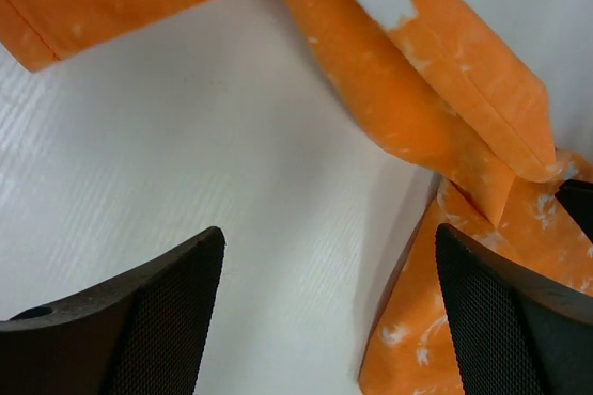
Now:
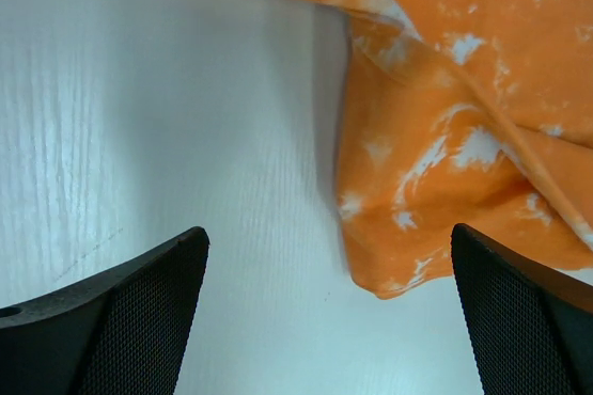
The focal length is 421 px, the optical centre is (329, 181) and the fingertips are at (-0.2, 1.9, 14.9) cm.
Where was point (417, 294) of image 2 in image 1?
out of view
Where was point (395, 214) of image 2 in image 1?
[418, 348]
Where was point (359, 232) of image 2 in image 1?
[394, 357]
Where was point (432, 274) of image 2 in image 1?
out of view
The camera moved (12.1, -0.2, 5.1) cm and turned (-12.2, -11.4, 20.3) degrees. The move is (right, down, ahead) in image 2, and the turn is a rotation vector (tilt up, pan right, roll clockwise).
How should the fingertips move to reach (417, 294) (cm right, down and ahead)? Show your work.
Match in image 1: out of view, so can't triangulate
Estimated depth ~ 32.8 cm
Right of the camera = (x - centre x) * depth / focal length = (417 - 329) * 32.8 / 421 = 6.9 cm
Down from the camera = (y - centre y) * depth / focal length = (294 - 181) * 32.8 / 421 = 8.8 cm
From the fingertips = (right, down, depth) - fingertips = (6.9, 8.8, 32.8) - (-0.2, 1.9, 14.9) = (7.1, 6.9, 17.9) cm
Would closing now pinch that exact spot? no
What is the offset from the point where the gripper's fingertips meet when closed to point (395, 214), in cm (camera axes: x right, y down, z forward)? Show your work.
Match in image 1: (418, 348)
Lens distortion: small
Corrected for the turn = (418, 348) rotated by (12.2, 11.4, -20.3) degrees = (541, 205)
Shift in x = 541 - 395 = 146 px
Pixels from centre = 541 - 329 = 212 px
Depth = (focal length * move right - pixels from centre * move ahead) / shift = (421 * 12.1 - 212 * 5.1) / 146 = (5094.1 - 1081.2) / 146 = 4012.9 / 146 = 27.5 cm
Right of the camera = (x - centre x) * depth / focal length = (395 - 329) * 27.5 / 421 = 4.3 cm
Down from the camera = (y - centre y) * depth / focal length = (214 - 181) * 27.5 / 421 = 2.2 cm
From the fingertips = (right, down, depth) - fingertips = (4.3, 2.2, 27.5) - (-0.2, 1.9, 14.9) = (4.5, 0.3, 12.6) cm
Would closing now pinch that exact spot? no
